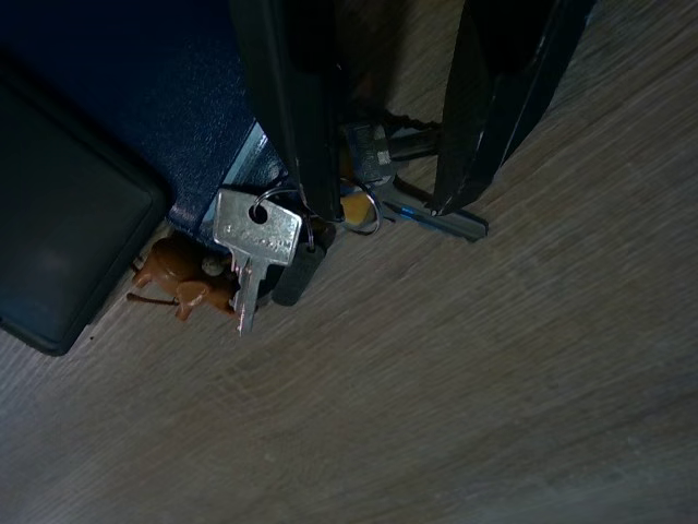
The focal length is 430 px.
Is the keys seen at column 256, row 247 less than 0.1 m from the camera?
no
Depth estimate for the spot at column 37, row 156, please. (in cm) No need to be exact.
Estimated at 12 cm.
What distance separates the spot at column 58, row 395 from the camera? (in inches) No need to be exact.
8 in.
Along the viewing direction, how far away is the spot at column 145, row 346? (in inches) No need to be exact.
7 in or so.
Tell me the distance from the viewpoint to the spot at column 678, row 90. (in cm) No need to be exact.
The camera is 10 cm from the spot at column 678, row 90.
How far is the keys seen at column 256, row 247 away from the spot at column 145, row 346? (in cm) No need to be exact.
The distance is about 8 cm.
